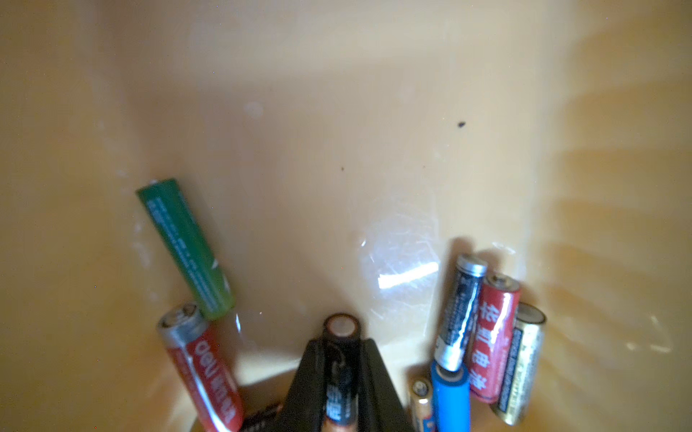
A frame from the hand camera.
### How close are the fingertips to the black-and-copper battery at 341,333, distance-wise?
~17 millimeters

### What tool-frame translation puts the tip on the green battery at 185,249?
48 millimeters left, 45 millimeters up, 1 millimeter back

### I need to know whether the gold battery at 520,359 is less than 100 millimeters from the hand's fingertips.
yes

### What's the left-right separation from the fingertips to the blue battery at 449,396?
42 millimeters right

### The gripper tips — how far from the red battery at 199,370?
~50 millimeters

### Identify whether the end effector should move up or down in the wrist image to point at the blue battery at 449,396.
down

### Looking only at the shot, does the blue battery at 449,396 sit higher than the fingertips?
no

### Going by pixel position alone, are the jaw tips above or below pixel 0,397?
above

